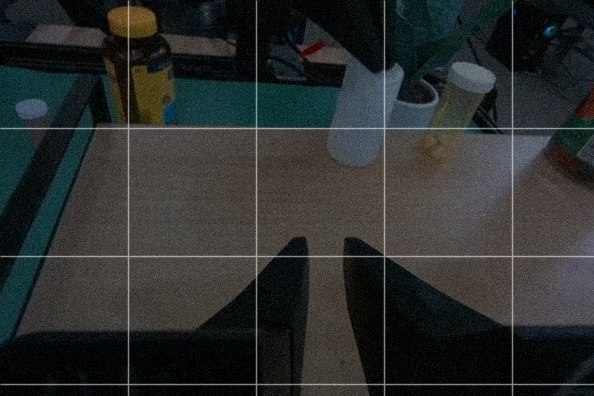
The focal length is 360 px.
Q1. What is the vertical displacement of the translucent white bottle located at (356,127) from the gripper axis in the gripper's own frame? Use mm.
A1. up: 20 millimeters

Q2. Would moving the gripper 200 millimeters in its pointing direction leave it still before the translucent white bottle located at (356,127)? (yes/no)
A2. no

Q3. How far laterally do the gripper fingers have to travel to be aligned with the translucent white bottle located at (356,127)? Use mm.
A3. right: 22 millimeters

